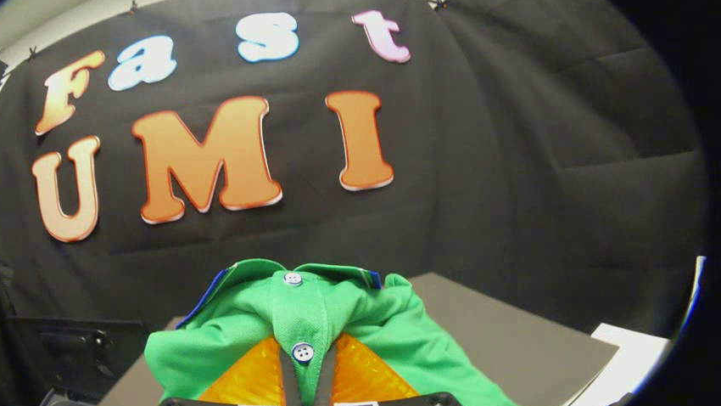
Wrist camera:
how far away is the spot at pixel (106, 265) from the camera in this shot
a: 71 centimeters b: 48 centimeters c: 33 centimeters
b
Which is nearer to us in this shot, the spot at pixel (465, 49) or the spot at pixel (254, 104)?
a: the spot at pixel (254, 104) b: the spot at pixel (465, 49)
a
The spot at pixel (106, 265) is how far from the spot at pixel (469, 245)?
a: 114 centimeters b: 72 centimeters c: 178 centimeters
a
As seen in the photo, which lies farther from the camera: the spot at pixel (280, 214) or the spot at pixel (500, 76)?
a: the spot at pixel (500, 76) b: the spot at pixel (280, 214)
a
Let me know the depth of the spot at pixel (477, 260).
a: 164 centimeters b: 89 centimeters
b
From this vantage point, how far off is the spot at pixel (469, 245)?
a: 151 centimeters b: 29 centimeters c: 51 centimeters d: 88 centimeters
d
